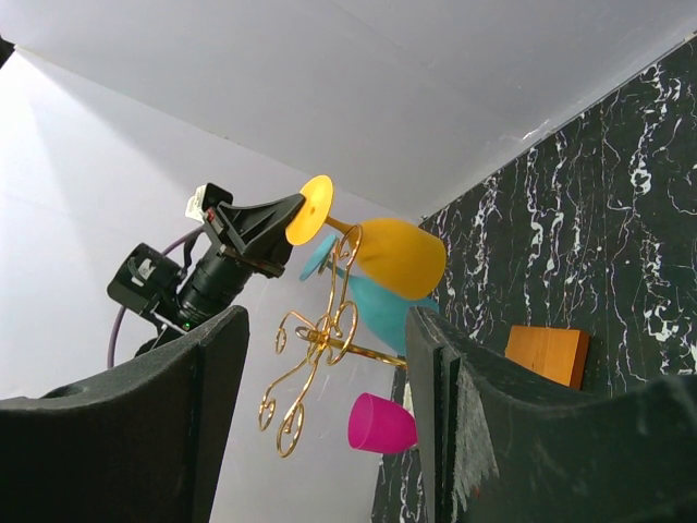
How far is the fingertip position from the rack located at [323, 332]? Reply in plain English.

The rack located at [323, 332] sits 29.1 centimeters from the gripper's fingertips.

